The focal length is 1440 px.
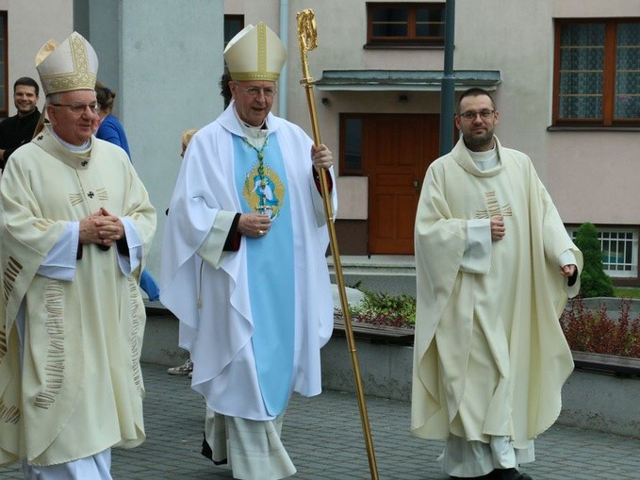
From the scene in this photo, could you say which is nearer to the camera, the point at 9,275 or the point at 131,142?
the point at 9,275

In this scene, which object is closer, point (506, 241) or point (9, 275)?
point (9, 275)

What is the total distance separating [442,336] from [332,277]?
12.8 meters

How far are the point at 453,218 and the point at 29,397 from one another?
2.61m

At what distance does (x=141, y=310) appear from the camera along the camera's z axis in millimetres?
6876

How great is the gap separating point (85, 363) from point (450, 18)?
31.6ft

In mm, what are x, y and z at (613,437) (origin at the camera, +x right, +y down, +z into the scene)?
(1825, 1226, 9001)

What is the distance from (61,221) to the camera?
6385 mm

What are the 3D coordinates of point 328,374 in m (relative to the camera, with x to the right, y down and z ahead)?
(0.06, 1.00, 10.74)

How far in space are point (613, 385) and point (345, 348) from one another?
2242 mm

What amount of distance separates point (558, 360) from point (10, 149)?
6.01 metres

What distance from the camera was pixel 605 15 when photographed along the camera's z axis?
24121mm

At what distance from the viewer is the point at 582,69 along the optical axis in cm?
2476

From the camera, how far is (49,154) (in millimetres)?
6482

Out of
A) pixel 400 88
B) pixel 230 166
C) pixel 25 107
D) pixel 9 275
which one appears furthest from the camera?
pixel 400 88

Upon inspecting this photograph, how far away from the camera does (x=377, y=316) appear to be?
37.9ft

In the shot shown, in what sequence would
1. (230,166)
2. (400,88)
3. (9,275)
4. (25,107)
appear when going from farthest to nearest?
(400,88) > (25,107) > (230,166) > (9,275)

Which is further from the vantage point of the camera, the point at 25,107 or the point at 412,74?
the point at 412,74

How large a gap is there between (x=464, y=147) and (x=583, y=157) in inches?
667

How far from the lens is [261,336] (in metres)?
7.59

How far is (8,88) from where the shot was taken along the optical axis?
25.2m

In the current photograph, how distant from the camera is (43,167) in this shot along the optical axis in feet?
21.1

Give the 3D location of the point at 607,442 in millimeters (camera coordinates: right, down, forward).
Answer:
(1757, 1238, 8836)
